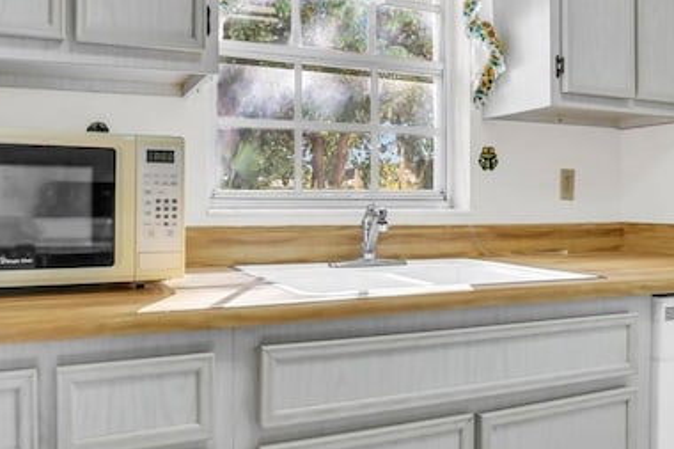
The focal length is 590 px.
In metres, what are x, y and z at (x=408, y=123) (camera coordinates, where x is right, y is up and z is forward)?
(0.27, 0.39, 2.28)

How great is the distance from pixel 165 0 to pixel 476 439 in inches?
48.8

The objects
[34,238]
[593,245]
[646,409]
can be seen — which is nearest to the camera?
[34,238]

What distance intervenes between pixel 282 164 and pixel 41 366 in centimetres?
119

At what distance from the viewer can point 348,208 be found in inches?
82.7

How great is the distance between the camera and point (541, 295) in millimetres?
1432

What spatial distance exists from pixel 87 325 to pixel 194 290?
0.35 metres

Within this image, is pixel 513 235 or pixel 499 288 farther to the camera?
pixel 513 235

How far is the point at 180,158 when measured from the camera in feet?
4.32

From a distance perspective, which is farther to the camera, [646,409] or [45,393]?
[646,409]

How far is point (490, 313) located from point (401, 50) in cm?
120

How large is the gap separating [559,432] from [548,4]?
133 centimetres

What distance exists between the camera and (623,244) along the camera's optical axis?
258cm

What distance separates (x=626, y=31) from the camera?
211 cm

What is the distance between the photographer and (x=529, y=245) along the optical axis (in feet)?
7.66

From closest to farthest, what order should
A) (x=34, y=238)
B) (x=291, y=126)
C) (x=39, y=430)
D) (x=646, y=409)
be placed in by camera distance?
(x=39, y=430) < (x=34, y=238) < (x=646, y=409) < (x=291, y=126)

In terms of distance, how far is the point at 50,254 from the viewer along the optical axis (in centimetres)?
120

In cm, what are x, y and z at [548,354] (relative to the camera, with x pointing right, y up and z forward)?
(51, -31, 148)

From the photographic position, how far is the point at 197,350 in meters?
1.11

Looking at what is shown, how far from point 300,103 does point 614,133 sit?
4.58ft

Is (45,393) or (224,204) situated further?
(224,204)

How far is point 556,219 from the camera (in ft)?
7.99

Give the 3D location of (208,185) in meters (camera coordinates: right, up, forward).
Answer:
(-0.40, 0.12, 1.79)
